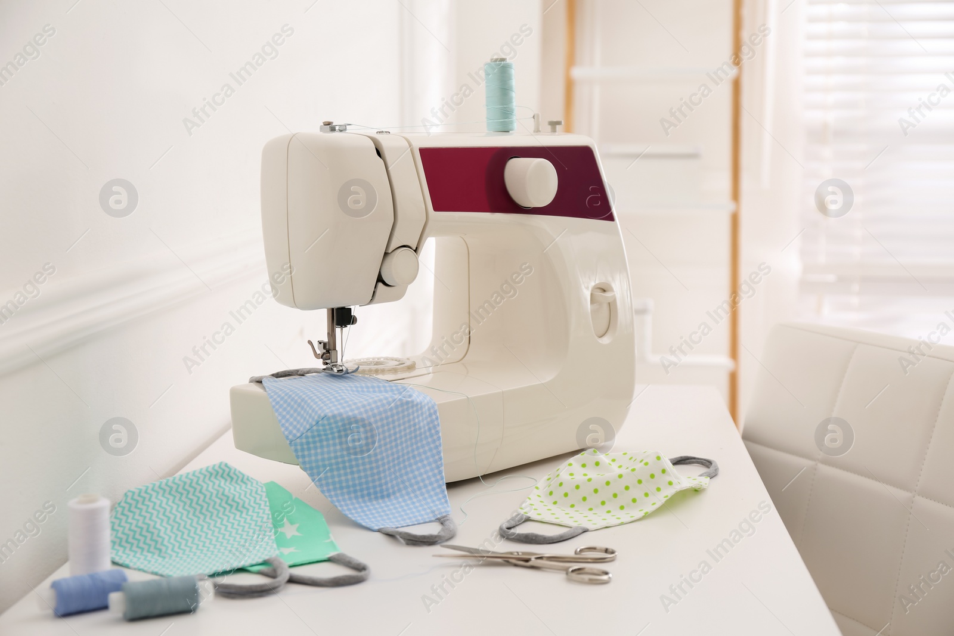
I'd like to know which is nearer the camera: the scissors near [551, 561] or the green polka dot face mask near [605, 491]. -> Going with the scissors.
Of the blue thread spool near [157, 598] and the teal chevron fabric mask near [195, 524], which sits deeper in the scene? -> The teal chevron fabric mask is deeper.
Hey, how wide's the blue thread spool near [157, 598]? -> Probably around 2.3 cm.
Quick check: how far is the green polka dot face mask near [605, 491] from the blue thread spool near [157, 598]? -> It's about 36.4 cm.
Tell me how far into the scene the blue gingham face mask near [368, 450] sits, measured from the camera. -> The depth is 88.1 cm.
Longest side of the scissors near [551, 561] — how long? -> I'd say 12.5 cm.
